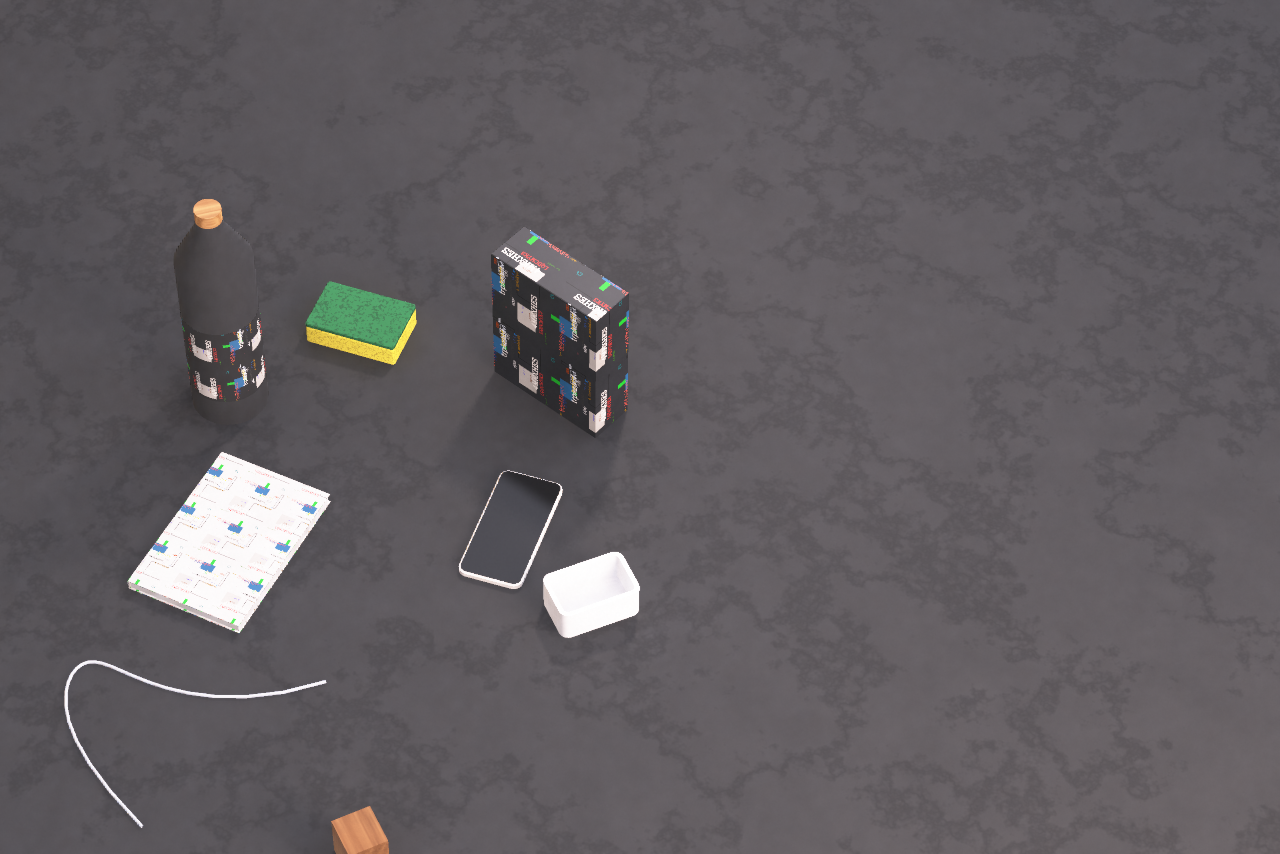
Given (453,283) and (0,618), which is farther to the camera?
(453,283)

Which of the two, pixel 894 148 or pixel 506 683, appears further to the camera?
pixel 894 148

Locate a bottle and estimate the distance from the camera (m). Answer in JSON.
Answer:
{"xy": [221, 319], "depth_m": 3.680}

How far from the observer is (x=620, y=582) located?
12.061 ft

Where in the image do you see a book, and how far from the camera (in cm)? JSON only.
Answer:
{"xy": [229, 542], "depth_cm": 369.1}

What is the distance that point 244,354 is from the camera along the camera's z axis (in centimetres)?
373.8

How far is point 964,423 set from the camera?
383.4cm

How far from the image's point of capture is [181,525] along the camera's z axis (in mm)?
3706

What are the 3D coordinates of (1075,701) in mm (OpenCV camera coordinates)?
(467, 295, 3585)

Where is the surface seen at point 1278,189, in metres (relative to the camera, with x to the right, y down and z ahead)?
(0.780, -0.290, 4.080)

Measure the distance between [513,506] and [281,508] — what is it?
25.8cm

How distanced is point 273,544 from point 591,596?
0.357 m

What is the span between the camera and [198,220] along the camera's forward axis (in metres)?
3.604

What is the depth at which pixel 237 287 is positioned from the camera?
3.654 m

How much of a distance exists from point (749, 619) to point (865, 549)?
164 millimetres

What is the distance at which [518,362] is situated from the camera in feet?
12.546

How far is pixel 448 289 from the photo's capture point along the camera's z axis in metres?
3.956

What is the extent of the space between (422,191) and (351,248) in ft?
0.411

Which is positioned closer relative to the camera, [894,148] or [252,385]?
[252,385]
